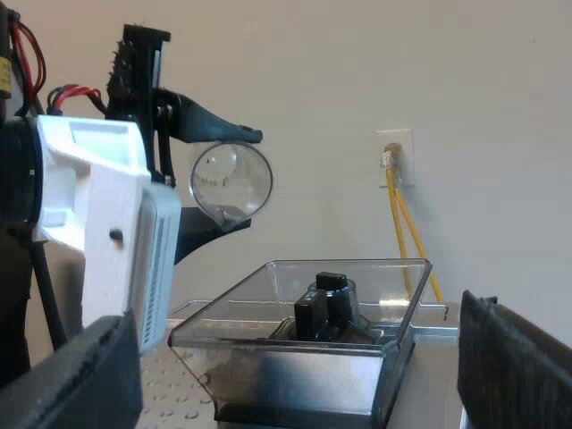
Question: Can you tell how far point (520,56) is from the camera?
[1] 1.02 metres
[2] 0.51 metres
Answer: 1

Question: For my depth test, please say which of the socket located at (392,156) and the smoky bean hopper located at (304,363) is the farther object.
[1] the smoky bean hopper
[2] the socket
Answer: 2

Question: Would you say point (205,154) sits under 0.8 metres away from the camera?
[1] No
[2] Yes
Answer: 2

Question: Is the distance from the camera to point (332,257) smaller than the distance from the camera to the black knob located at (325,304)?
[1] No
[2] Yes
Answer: 1

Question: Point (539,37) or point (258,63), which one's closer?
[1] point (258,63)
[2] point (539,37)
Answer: 2

